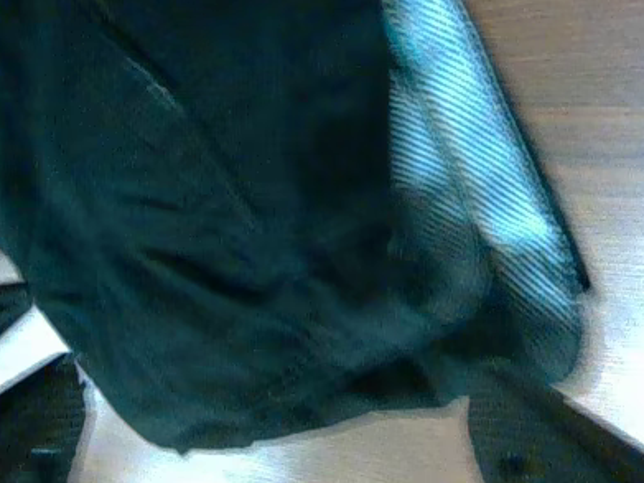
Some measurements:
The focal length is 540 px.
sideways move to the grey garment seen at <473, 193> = Right: 7 cm.
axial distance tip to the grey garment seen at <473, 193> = 10 cm.
